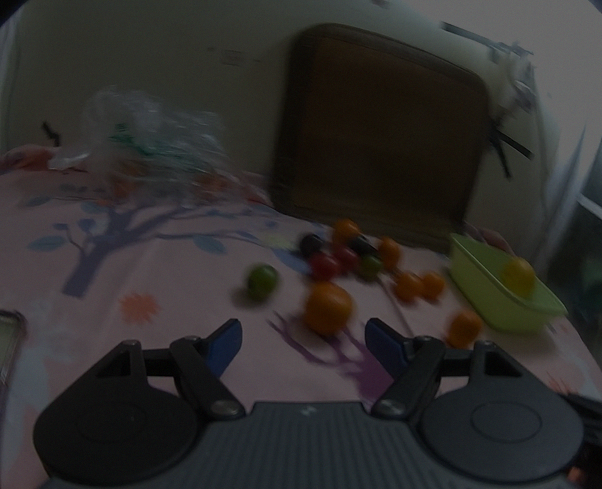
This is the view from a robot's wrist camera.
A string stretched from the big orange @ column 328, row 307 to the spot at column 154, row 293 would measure 13 cm.
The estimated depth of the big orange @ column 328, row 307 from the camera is 20 cm.
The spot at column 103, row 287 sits 17 cm from the camera.
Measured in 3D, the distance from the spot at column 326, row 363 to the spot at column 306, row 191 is 32 cm.
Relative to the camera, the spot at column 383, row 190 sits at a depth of 46 cm.
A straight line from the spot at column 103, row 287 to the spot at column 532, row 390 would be 25 cm long.
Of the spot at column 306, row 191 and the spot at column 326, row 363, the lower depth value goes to the spot at column 326, row 363.
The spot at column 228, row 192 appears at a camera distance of 37 cm.
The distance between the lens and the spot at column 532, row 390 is 5 cm.
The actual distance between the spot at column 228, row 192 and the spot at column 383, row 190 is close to 25 cm.
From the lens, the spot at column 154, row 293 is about 19 cm away.
